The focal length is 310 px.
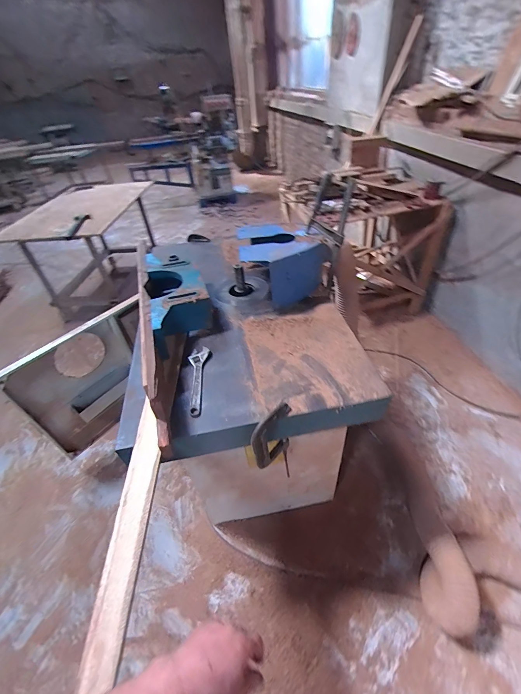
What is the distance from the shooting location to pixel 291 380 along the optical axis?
81.0cm

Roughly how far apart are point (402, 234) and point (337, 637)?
2.394 m

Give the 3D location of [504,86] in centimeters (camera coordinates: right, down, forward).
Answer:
(123.0, -131.4, 155.8)

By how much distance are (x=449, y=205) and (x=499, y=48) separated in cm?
77.4

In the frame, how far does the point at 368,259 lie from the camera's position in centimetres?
266.0

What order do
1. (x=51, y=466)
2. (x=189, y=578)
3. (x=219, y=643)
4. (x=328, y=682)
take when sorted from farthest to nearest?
(x=51, y=466)
(x=189, y=578)
(x=328, y=682)
(x=219, y=643)

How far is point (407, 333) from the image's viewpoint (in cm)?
204.9

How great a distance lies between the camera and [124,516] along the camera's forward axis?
1.899ft

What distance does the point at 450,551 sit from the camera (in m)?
0.989

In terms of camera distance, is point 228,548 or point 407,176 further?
point 407,176

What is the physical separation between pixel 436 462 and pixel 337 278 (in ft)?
3.131

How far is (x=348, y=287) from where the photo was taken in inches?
54.81

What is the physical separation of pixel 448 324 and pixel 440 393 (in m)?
0.546

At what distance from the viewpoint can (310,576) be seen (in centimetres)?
115.0

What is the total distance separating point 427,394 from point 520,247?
81.5 centimetres

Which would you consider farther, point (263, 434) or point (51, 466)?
point (51, 466)

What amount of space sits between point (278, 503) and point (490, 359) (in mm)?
1374

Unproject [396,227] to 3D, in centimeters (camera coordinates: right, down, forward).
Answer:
(103.4, -90.7, 234.6)

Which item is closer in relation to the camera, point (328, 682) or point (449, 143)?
point (328, 682)

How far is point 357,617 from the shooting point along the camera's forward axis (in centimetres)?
104.5

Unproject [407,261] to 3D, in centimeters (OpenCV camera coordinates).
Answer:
(99.6, -58.3, 209.8)

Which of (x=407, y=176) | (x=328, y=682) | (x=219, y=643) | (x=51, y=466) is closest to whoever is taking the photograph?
(x=219, y=643)

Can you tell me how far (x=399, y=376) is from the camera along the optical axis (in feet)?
5.934
